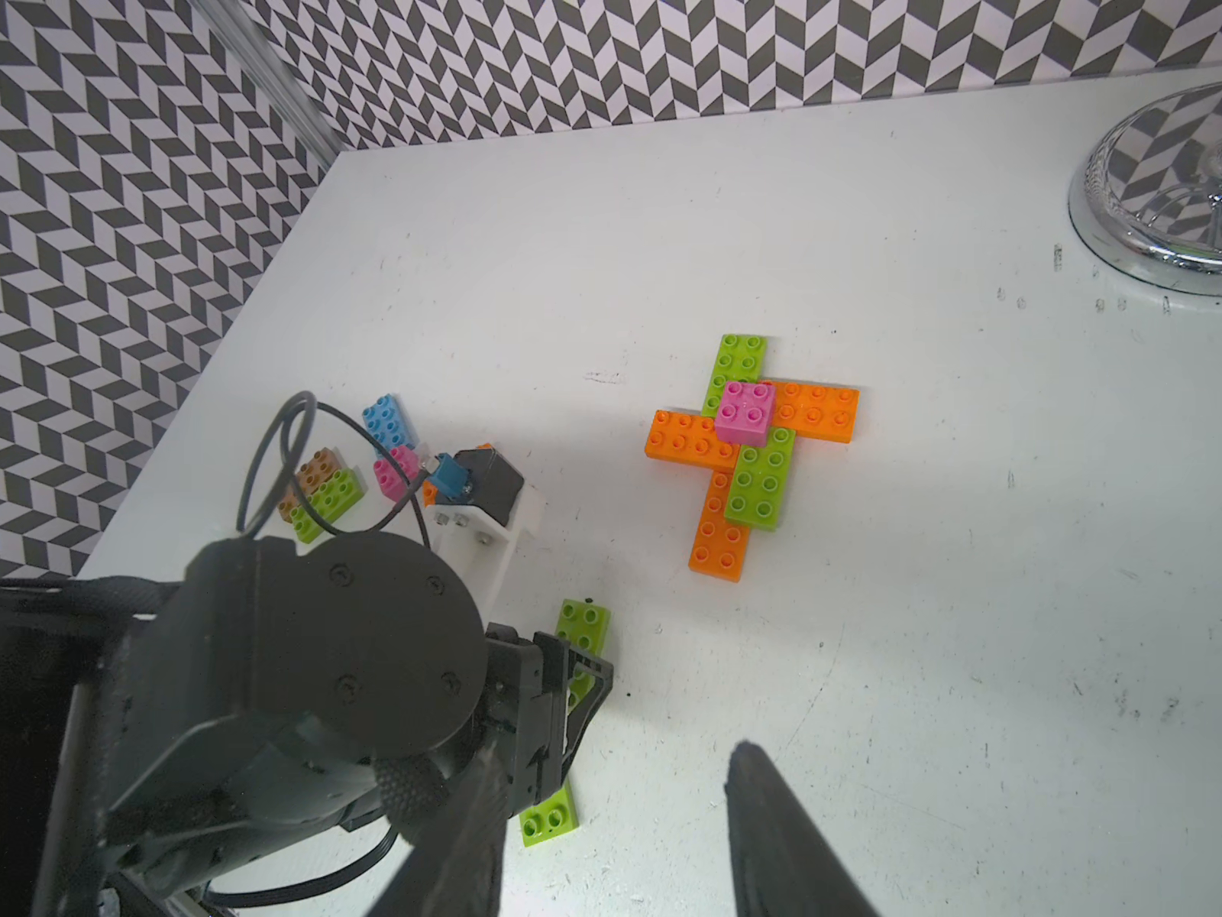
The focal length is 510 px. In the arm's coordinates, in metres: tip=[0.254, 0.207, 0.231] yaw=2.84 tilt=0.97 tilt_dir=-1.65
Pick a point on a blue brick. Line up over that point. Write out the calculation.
Blue brick: pixel (387, 422)
Going straight down, the gripper lands at: (694, 758)
Gap right in the picture ≈ -0.229 m
Gap up in the picture ≈ 0.234 m
Picture right, in the arm's axes = (cos(yaw), sin(yaw)) = (cos(2.84), sin(2.84)) = (-0.955, 0.297)
Picture up, in the arm's axes = (-sin(yaw), cos(yaw)) = (-0.297, -0.955)
Move = gap right · picture right + gap up · picture up = -0.229 · (-0.955, 0.297) + 0.234 · (-0.297, -0.955) = (0.149, -0.291) m
New position = tip + move = (0.254, 0.207) + (0.149, -0.291) = (0.403, -0.084) m
Distance to move = √(0.149² + (-0.291)²) = 0.327 m
Already lined up (within 0.02 m)? 0.327 ≥ 0.02, so no
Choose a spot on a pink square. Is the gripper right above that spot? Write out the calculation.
Pink square: pixel (746, 410)
Going straight down, the gripper lands at: (694, 758)
Gap right in the picture ≈ 0.053 m
Gap up in the picture ≈ 0.179 m
Picture right, in the arm's axes = (cos(yaw), sin(yaw)) = (cos(2.84), sin(2.84)) = (-0.955, 0.297)
Picture up, in the arm's axes = (-sin(yaw), cos(yaw)) = (-0.297, -0.955)
Move = gap right · picture right + gap up · picture up = 0.053 · (-0.955, 0.297) + 0.179 · (-0.297, -0.955) = (-0.104, -0.155) m
New position = tip + move = (0.254, 0.207) + (-0.104, -0.155) = (0.150, 0.052) m
Distance to move = √((-0.104)² + (-0.155)²) = 0.187 m
Lined up (within 0.02 m)? 0.187 ≥ 0.02, so no
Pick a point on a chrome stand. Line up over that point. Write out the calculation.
Chrome stand: pixel (1162, 238)
Going straight down, the gripper lands at: (694, 758)
Gap right in the picture ≈ 0.276 m
Gap up in the picture ≈ 0.236 m
Picture right, in the arm's axes = (cos(yaw), sin(yaw)) = (cos(2.84), sin(2.84)) = (-0.955, 0.297)
Picture up, in the arm's axes = (-sin(yaw), cos(yaw)) = (-0.297, -0.955)
Move = gap right · picture right + gap up · picture up = 0.276 · (-0.955, 0.297) + 0.236 · (-0.297, -0.955) = (-0.334, -0.143) m
New position = tip + move = (0.254, 0.207) + (-0.334, -0.143) = (-0.080, 0.064) m
Distance to move = √((-0.334)² + (-0.143)²) = 0.363 m
Already lined up (within 0.02 m)? 0.363 ≥ 0.02, so no
